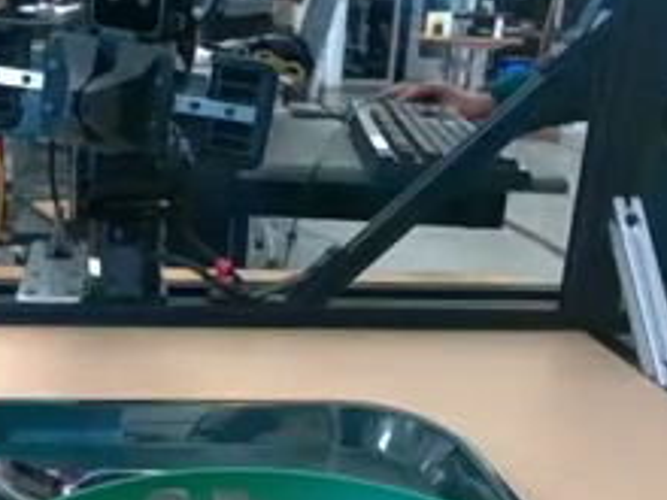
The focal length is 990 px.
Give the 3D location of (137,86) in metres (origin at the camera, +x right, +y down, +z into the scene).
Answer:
(-0.110, -0.092, 0.553)

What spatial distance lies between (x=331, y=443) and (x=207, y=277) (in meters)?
0.26

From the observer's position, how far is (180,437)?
1.786 ft

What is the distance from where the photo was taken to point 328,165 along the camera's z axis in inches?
43.79

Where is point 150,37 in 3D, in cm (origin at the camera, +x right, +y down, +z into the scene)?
(-10.7, -12.3, 57.6)

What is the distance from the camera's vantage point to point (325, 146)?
120.2cm

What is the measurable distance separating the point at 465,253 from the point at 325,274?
28.8 cm

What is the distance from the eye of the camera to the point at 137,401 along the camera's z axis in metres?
0.55

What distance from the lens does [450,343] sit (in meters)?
0.75

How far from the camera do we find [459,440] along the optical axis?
0.54 meters

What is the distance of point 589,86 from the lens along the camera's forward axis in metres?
0.79

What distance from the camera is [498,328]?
792 mm

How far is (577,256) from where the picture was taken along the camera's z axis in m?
0.80

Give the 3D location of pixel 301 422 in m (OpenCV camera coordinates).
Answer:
(-0.019, 0.099, 0.565)

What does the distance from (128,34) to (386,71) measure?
13.065 ft

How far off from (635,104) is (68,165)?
1.346 feet

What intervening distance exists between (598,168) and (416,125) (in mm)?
461

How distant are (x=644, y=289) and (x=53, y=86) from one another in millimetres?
440
